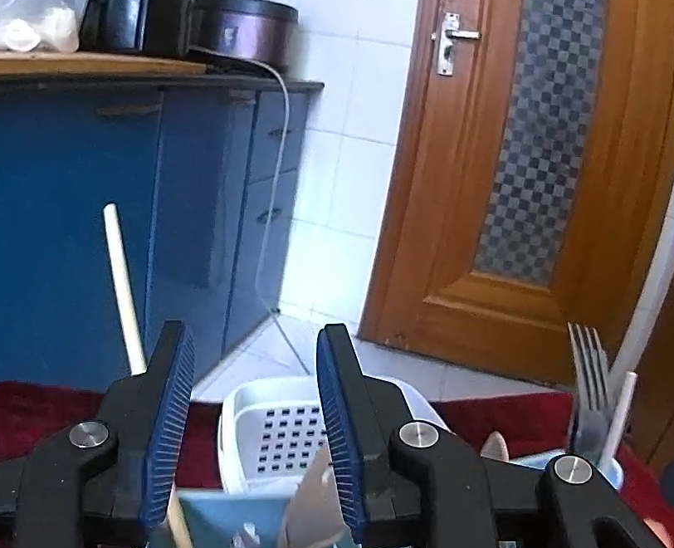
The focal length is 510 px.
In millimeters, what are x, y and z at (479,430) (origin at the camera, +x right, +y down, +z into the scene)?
(130, 142, 436)

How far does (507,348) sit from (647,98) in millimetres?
865

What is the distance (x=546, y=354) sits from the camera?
5.040 feet

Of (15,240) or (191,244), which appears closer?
(15,240)

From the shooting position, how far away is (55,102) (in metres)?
0.558

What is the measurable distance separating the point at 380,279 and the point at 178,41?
0.921m

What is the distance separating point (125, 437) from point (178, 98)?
0.863 m

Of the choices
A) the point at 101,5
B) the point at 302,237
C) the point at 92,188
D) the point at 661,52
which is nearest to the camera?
the point at 92,188

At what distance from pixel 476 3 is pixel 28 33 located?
1139 millimetres

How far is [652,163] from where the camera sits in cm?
128.6

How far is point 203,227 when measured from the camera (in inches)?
42.33

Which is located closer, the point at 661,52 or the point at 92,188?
the point at 92,188

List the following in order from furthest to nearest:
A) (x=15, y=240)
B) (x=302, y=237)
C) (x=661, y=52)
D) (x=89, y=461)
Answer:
(x=302, y=237) → (x=661, y=52) → (x=15, y=240) → (x=89, y=461)

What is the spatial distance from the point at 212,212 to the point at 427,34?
793mm

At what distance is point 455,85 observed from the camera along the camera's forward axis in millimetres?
1343

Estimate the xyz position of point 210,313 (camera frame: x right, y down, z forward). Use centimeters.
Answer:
(-31.0, 10.1, 124.2)

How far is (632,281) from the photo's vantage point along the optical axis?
140.6 centimetres

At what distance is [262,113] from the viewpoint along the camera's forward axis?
1190mm

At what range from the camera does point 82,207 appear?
2.225 ft

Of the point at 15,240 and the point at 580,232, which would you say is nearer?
the point at 15,240

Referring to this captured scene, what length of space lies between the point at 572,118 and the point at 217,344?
1176 mm

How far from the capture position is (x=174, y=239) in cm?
97.0

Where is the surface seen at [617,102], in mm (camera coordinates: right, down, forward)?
(825, -452, 1260)
